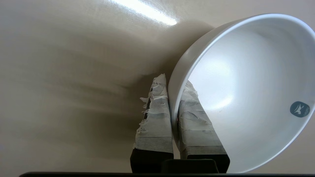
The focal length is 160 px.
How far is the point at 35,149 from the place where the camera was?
6.37 inches

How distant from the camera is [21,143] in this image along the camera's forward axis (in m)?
0.159
